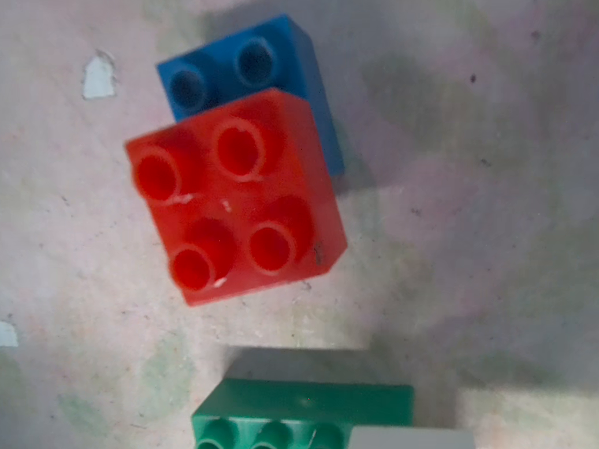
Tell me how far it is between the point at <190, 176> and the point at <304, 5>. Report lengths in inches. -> 2.2 in or so.
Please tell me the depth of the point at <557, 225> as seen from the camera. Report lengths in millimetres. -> Somewhere near 93 mm.
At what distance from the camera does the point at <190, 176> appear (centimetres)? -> Estimated at 7.5 cm.
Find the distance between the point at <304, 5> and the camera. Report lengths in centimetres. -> Depth: 10.5 cm.
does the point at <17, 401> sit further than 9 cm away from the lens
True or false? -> true
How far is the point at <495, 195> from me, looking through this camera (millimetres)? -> 97 mm from the camera.
